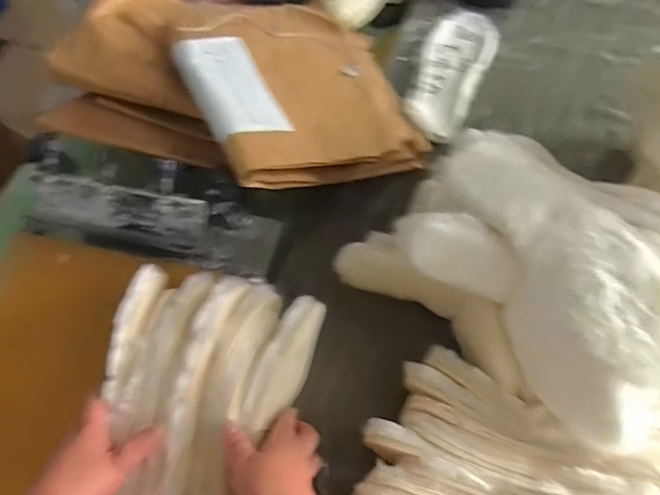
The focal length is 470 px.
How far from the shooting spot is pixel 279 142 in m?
0.598

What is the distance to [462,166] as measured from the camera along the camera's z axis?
474 millimetres

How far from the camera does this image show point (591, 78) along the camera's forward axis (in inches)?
29.90

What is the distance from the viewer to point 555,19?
2.853ft

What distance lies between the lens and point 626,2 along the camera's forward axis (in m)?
0.844

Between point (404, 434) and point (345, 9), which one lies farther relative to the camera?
point (345, 9)

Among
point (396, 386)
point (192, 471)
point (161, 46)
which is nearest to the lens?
point (192, 471)

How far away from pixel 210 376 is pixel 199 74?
0.417 metres

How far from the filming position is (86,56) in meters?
0.721

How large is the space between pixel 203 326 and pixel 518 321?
309 mm

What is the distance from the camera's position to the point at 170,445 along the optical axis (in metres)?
0.433

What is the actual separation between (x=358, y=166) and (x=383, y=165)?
0.130 feet

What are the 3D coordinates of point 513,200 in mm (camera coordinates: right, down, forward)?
(169, -42, 440)

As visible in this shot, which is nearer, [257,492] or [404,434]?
[257,492]

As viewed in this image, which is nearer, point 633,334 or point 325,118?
point 633,334

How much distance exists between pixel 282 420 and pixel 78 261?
38.2cm

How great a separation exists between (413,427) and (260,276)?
283 millimetres

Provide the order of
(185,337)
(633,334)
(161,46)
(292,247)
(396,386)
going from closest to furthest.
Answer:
(633,334) → (185,337) → (396,386) → (292,247) → (161,46)

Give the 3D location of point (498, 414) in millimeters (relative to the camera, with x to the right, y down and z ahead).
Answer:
(162, 161, 440)

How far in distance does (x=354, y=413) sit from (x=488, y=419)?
0.532 feet

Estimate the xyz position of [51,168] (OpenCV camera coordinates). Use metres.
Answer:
(-0.352, -0.097, 0.607)

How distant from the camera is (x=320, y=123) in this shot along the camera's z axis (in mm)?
643

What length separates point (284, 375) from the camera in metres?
0.472
